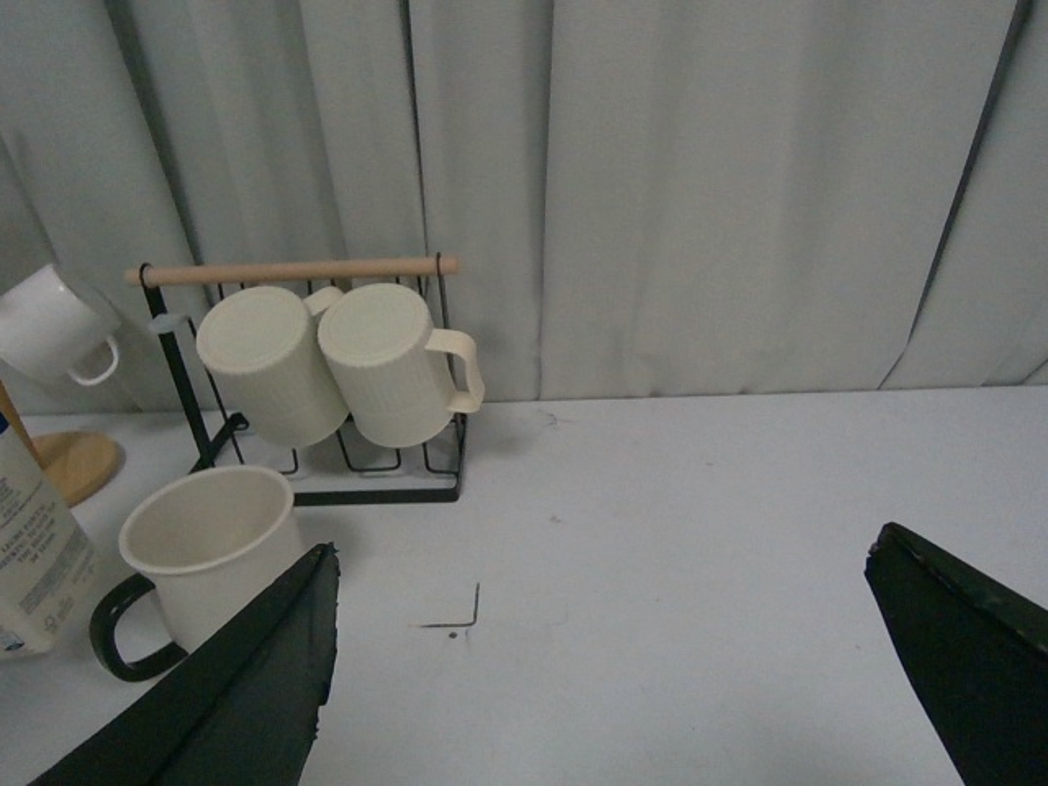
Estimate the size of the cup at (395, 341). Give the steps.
Physical size: about 11.7 cm
Edge pixels: (369, 286), (438, 433)
Size in the image = sqrt((438 - 369)^2 + (433 - 286)^2) = 162 px
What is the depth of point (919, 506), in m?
0.503
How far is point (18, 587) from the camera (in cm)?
34.7
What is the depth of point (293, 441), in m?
0.481
